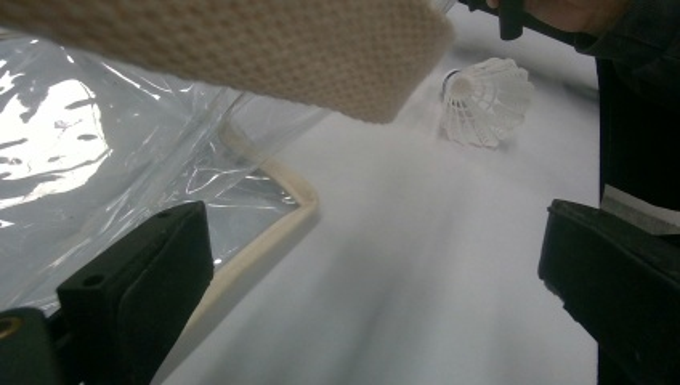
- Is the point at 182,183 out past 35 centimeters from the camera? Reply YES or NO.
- NO
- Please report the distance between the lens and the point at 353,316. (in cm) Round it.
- approximately 14 centimeters
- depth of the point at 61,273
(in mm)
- approximately 129 millimeters
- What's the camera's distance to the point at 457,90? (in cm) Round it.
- approximately 29 centimeters
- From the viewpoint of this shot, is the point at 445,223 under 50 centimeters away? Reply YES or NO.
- YES
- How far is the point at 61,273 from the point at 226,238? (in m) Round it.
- approximately 0.06 meters
